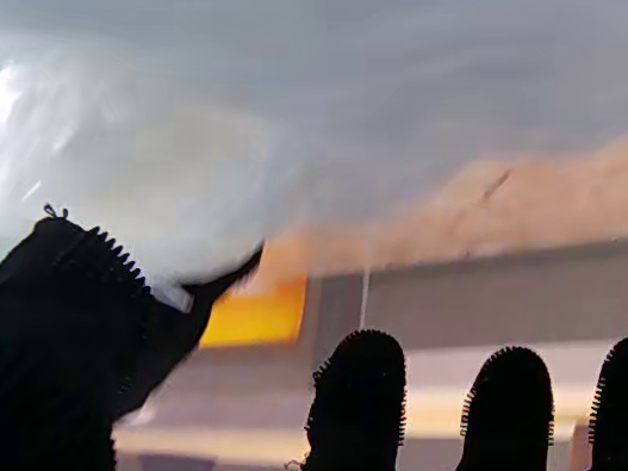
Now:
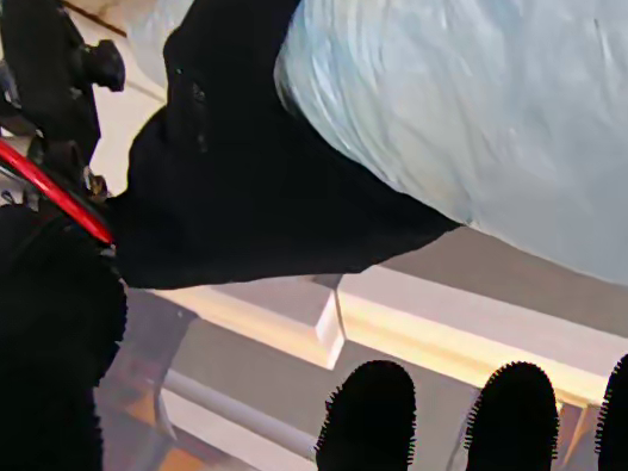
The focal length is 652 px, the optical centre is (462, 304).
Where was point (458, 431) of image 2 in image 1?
out of view
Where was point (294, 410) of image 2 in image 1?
out of view
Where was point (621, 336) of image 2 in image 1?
[606, 344]
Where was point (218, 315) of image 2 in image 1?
[235, 454]
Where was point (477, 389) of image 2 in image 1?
hidden
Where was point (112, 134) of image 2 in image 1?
hidden
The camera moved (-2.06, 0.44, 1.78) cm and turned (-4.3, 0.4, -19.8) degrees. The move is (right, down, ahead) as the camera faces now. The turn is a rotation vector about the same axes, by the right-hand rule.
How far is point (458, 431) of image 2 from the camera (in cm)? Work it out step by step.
Match in image 1: out of view, so can't triangulate
Depth: about 49.8 cm
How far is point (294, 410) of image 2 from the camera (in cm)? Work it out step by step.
Match in image 1: out of view, so can't triangulate
Depth: about 56.4 cm
